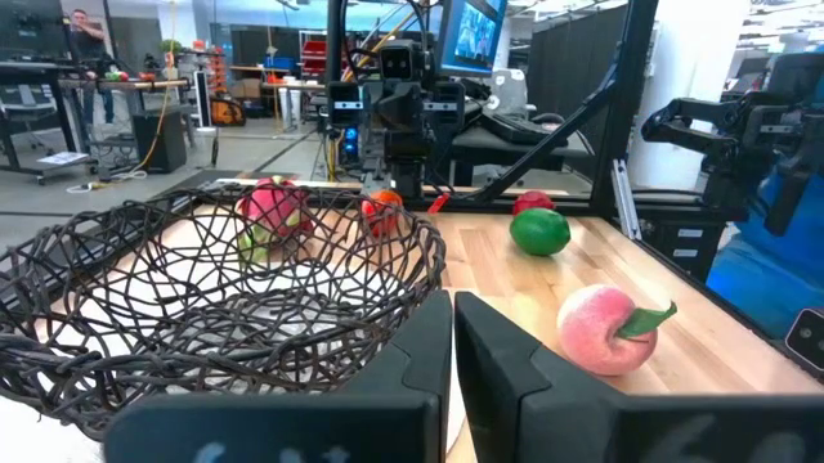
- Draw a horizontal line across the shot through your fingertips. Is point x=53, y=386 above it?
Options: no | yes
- no
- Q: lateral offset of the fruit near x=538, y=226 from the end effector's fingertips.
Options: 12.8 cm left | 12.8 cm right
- 12.8 cm right
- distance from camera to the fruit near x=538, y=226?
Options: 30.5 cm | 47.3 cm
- 47.3 cm
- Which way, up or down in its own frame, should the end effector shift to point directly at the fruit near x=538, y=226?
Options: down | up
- down
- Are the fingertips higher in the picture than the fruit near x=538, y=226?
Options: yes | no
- no
